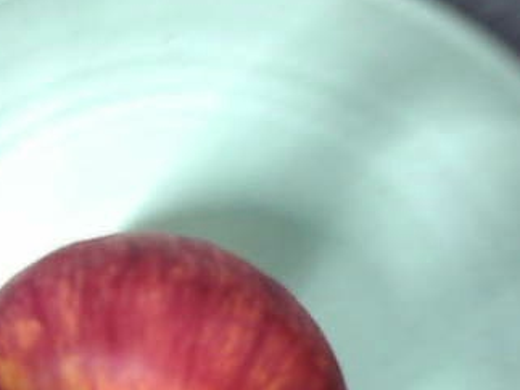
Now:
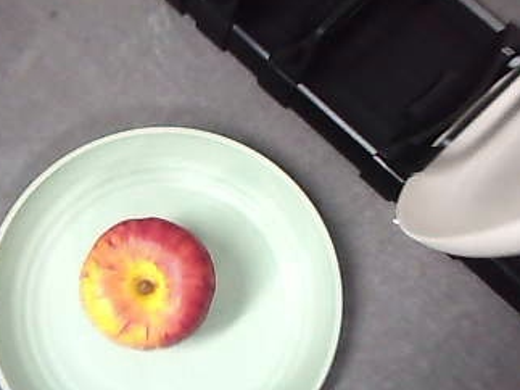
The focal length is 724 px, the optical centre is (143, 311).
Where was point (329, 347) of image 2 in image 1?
out of view
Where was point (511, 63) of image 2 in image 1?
out of view
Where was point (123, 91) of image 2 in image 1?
out of view
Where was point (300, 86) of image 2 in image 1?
out of view
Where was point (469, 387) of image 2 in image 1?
out of view
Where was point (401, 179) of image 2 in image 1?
out of view
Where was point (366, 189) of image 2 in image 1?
out of view
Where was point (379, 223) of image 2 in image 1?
out of view
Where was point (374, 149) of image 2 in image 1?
out of view
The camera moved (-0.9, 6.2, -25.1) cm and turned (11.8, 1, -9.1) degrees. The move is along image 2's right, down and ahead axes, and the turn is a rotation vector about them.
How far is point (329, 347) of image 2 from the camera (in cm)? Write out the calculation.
In image 1: out of view, so can't triangulate
Depth by eye: about 38.9 cm
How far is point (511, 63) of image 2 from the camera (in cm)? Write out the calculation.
In image 1: out of view, so can't triangulate
Depth by eye: about 38.4 cm
